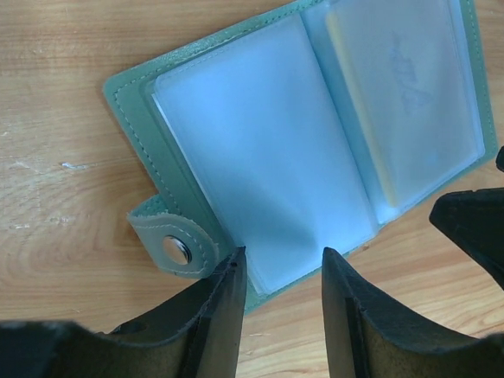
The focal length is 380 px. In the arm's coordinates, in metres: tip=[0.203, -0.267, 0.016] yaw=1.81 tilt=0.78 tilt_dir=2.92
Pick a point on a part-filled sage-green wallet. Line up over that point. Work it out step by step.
Part-filled sage-green wallet: pixel (308, 118)
Where the gripper would land: (280, 253)
Gap right in the picture ~ 0.010 m
Gap up in the picture ~ 0.053 m
Picture right, in the arm's axes = (cos(yaw), sin(yaw)) = (cos(1.81), sin(1.81)) = (-0.237, 0.972)
Picture up, in the arm's axes = (-sin(yaw), cos(yaw)) = (-0.972, -0.237)
Move = gap right * picture right + gap up * picture up = 0.010 * (-0.237, 0.972) + 0.053 * (-0.972, -0.237) = (-0.054, -0.003) m
New position = tip + move = (0.203, -0.267) + (-0.054, -0.003) = (0.149, -0.270) m
Distance to move = sqrt((-0.054)**2 + (-0.003)**2) = 0.054 m
Already lined up (within 0.02 m)? 0.054 >= 0.02, so no
